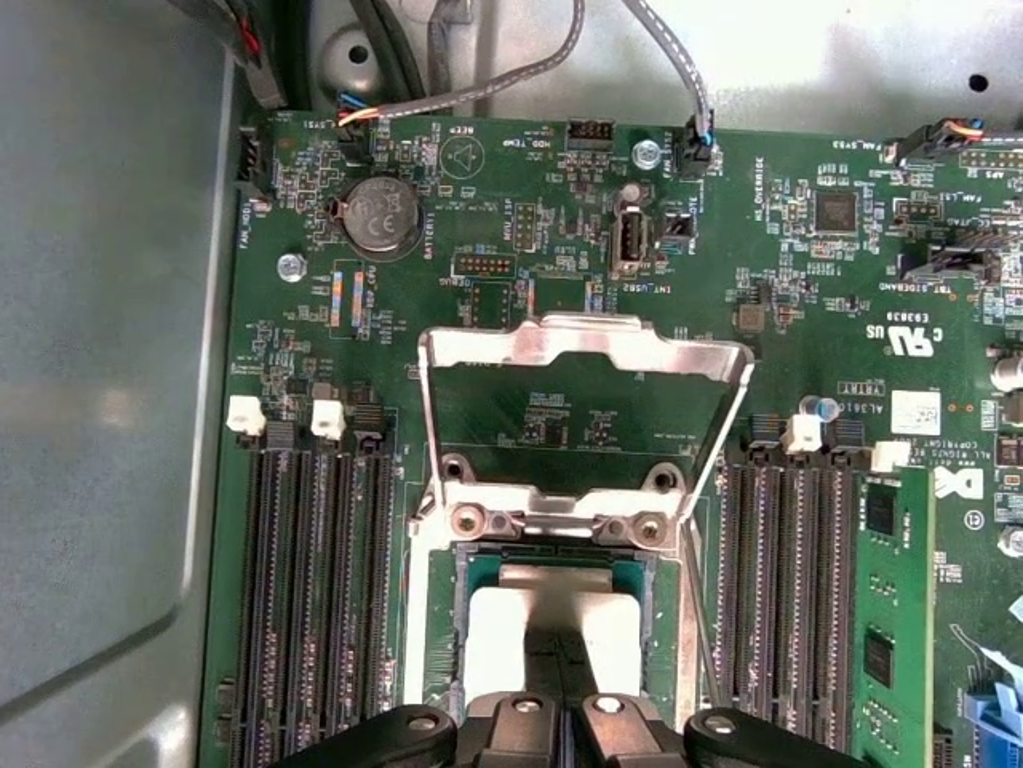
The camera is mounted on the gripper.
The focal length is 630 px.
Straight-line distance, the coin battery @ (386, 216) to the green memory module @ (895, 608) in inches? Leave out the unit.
6.1
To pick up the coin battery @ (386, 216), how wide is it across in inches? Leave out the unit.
0.8
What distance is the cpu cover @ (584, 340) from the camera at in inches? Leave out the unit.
4.5
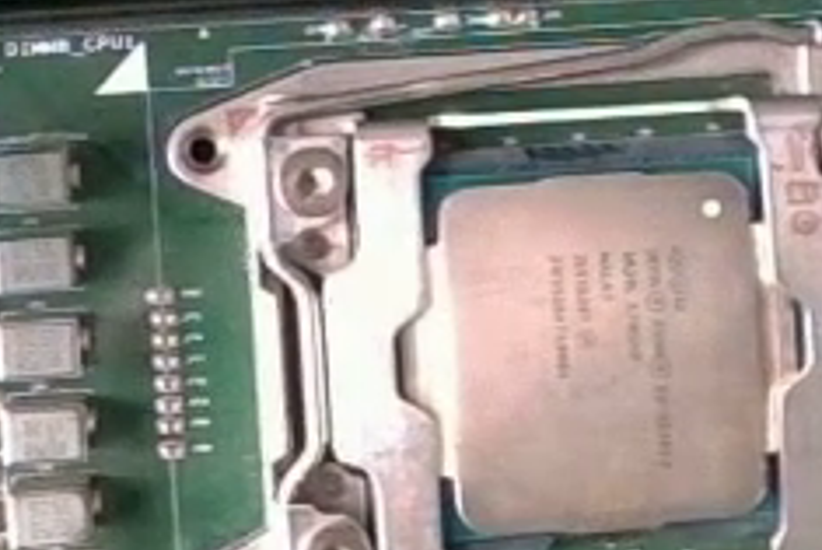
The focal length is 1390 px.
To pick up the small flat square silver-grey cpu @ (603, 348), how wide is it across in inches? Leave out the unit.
1.7
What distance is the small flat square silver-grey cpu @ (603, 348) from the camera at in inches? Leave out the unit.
6.6
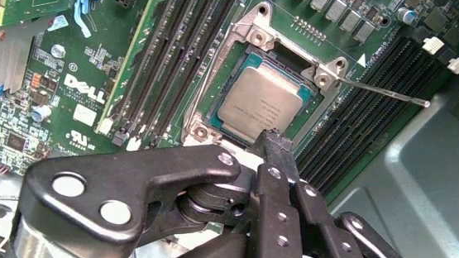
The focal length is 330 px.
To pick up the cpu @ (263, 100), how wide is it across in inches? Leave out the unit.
1.7
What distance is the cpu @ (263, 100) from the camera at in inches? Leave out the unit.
7.9
